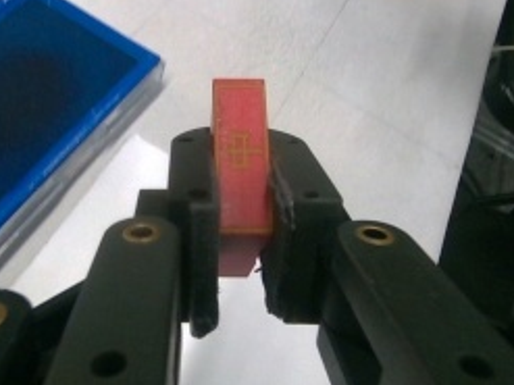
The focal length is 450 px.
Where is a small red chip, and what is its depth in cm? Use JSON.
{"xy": [240, 127], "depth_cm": 10.3}
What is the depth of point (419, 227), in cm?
23.4
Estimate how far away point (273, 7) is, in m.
0.287
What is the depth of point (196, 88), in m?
0.242
